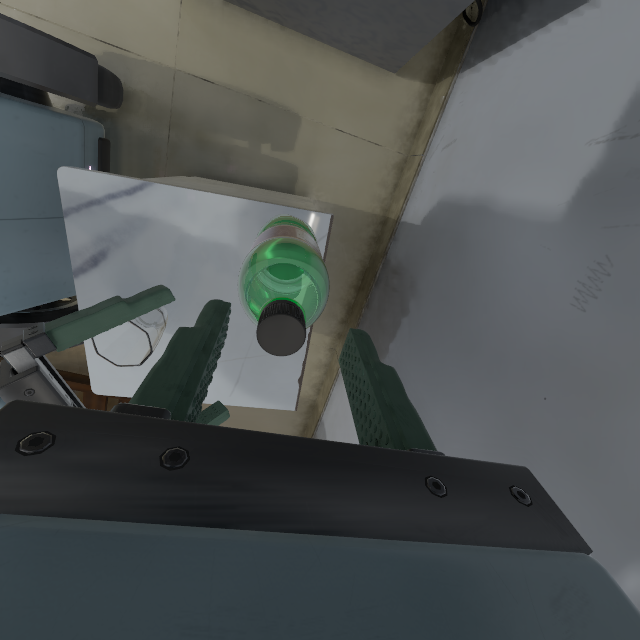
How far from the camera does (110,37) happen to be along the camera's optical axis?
0.660 m

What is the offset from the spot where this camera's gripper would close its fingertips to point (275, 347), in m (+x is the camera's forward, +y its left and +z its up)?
(0.043, 0.012, -0.011)

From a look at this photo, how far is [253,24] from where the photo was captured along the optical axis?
670mm

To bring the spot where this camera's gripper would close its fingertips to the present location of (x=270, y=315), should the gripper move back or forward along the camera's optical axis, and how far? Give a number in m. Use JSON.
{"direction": "forward", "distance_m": 0.034}

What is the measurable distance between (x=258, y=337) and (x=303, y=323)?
0.094ft

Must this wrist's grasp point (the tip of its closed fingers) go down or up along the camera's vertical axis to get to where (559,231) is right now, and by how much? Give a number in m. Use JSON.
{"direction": "up", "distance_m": 0.102}

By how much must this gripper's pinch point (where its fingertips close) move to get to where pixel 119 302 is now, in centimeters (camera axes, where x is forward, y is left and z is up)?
(5.3, 11.6, 1.8)

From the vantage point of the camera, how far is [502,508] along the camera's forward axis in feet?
0.207

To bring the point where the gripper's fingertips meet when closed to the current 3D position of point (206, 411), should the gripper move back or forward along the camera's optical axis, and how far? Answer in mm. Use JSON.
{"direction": "forward", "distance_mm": 133}

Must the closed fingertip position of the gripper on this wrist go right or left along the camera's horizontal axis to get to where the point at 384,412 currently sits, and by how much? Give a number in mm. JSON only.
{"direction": "right", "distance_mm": 36}

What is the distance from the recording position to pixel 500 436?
1.138 ft

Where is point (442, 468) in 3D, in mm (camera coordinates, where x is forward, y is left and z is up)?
(68, -27, -33)

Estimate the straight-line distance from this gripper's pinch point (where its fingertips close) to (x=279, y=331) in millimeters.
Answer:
39

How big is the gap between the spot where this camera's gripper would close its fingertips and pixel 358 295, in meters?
0.802

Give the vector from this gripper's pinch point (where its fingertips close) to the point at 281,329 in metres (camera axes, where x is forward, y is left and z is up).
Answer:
(0.038, 0.008, 0.001)

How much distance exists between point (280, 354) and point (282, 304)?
0.032 meters

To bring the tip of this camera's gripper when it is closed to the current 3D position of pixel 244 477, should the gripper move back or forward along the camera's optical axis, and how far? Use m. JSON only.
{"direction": "back", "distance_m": 0.098}

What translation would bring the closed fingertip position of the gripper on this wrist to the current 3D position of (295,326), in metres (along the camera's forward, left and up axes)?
(0.038, -0.001, 0.002)

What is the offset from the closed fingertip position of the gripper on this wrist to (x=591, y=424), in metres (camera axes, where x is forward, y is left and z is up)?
(0.111, -0.244, -0.082)

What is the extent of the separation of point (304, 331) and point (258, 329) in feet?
0.091
